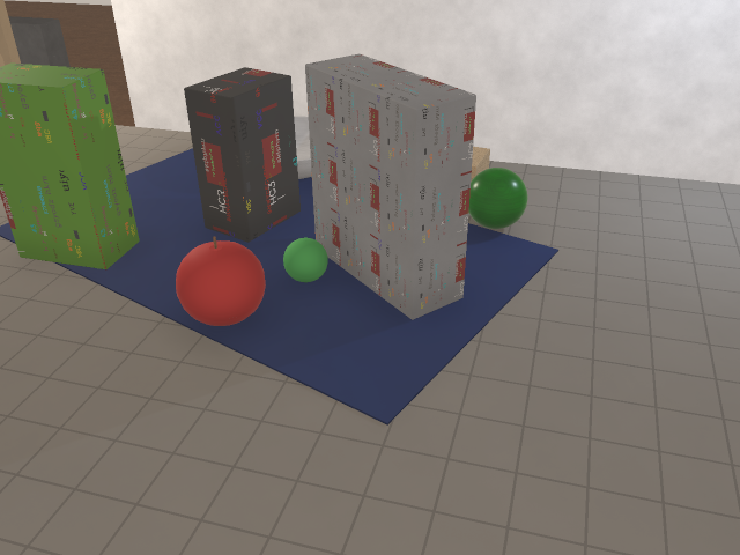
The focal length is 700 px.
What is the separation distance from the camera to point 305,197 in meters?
0.850

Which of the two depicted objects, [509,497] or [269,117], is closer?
[509,497]

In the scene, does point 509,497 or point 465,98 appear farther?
point 465,98

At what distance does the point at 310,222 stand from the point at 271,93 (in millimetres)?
151

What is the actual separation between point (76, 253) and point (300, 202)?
0.805 ft

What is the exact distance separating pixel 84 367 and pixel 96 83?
10.47 inches

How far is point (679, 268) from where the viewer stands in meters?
0.699

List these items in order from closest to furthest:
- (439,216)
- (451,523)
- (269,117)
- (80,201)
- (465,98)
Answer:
(451,523) < (465,98) < (439,216) < (80,201) < (269,117)

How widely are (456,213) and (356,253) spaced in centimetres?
11.6

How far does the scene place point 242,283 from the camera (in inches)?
23.13

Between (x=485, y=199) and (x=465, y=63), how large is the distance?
530mm

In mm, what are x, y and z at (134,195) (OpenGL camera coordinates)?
(-287, 100, -859)

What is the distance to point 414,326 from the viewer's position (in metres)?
0.619

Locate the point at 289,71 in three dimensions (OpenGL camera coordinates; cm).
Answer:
(-14.6, 37.5, -127.9)

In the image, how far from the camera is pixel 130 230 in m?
0.739

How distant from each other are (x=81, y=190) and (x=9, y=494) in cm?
30.2

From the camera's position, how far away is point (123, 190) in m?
0.718

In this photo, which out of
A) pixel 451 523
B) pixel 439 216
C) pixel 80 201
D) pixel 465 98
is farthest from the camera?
pixel 80 201

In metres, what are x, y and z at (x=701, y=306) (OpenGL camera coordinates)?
(0.302, -0.027, -0.642)

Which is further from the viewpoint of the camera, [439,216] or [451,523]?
[439,216]

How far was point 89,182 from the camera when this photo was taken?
0.664m

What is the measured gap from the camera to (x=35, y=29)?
2535 millimetres

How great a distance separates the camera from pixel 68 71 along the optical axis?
0.657m
